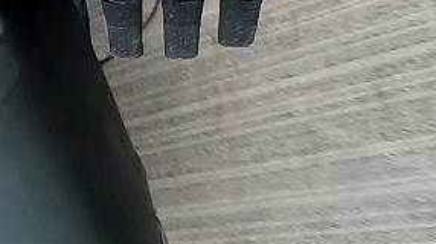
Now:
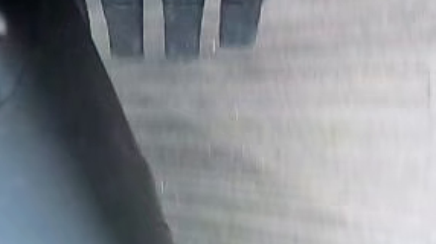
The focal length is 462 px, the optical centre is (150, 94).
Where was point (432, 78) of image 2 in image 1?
out of view
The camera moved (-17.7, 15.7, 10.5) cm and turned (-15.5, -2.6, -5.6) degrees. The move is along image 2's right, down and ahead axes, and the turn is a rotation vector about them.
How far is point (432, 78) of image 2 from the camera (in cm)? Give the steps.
Same point in image 1: out of view, so can't triangulate
Depth by eye: about 54.9 cm
